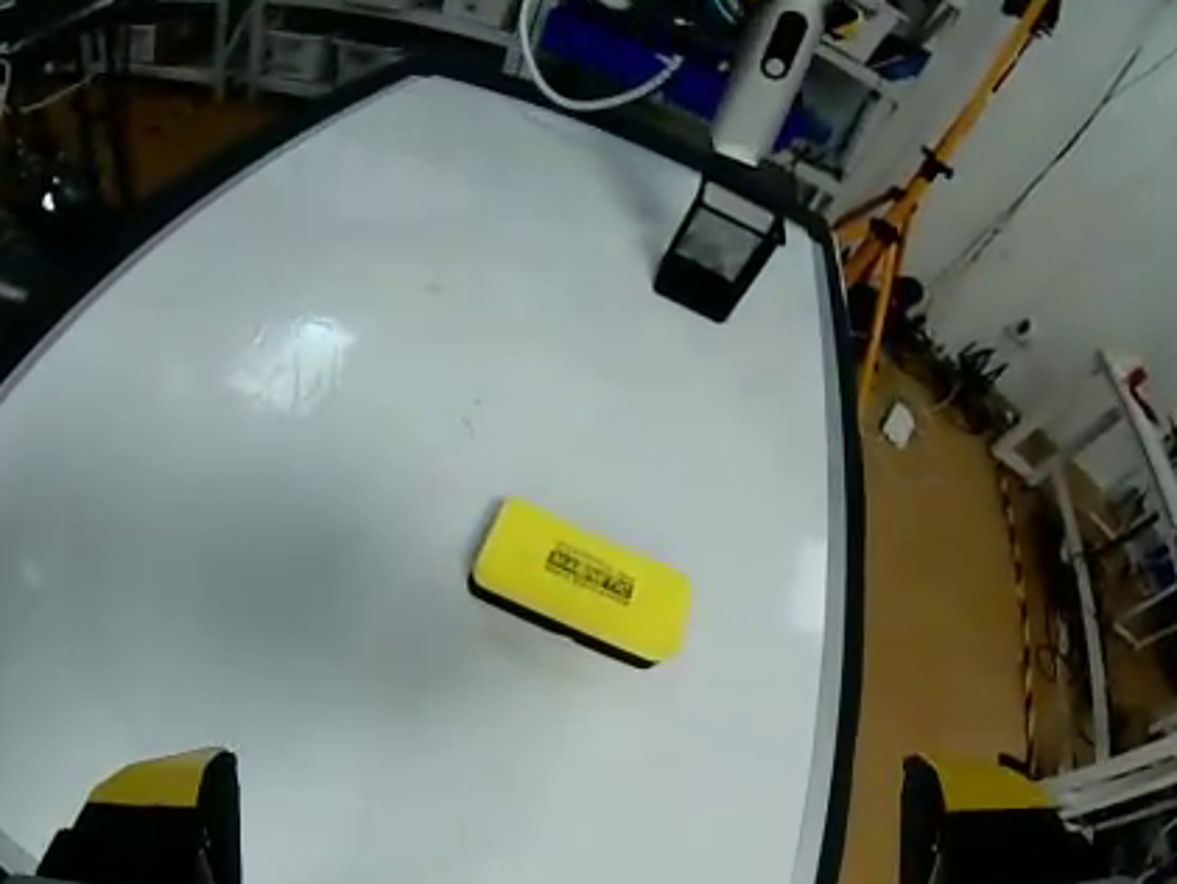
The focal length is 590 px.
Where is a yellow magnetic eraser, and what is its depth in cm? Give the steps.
Location: (546, 572)
Edges: (483, 541), (684, 633)
Span in pixels = √((684 − 483)² + (633 − 541)²) = 221 px
Actual span ≈ 11.1 cm
Distance from the camera = focal length × actual span ÷ span in pixels = 590 × 11.1 ÷ 221 = 29.6 cm
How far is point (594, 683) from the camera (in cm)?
29.0
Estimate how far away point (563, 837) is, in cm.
24.5
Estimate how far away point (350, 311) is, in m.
0.37
